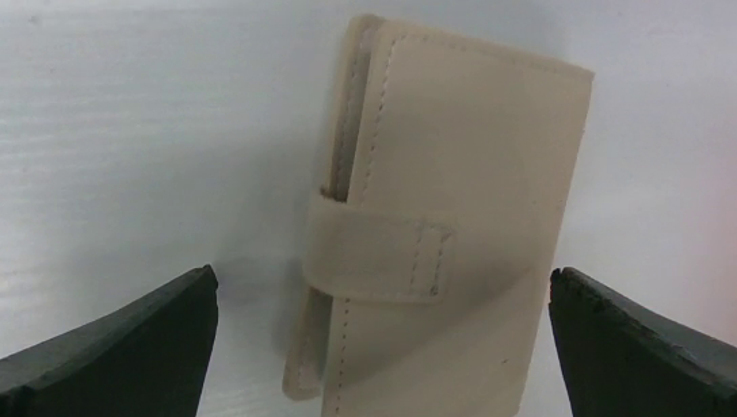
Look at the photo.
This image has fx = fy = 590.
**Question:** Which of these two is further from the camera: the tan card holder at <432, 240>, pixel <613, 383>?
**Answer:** The tan card holder at <432, 240>

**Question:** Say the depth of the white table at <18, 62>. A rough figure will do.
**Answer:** 13 centimeters

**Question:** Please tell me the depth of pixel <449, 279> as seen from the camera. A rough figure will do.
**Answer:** 14 centimeters

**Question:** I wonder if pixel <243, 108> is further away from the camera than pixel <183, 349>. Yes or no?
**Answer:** Yes

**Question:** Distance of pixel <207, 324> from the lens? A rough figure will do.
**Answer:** 14 centimeters

